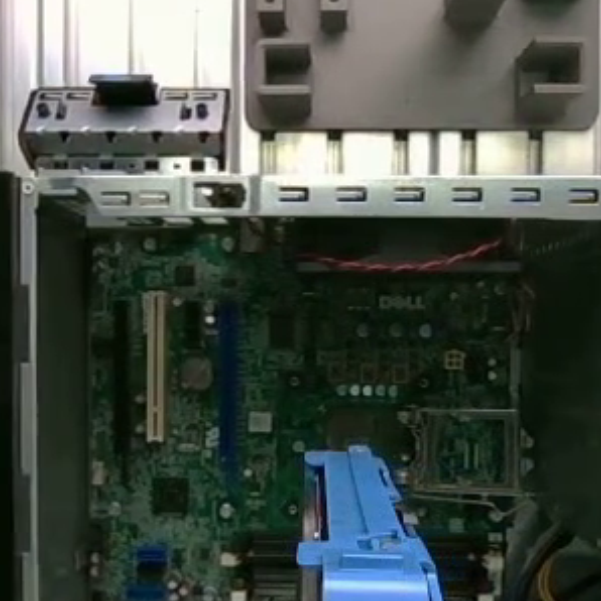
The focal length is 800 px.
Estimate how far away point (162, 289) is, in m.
0.46
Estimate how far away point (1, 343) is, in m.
0.31
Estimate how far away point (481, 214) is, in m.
0.30
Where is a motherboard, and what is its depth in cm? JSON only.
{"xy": [243, 353], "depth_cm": 46.1}
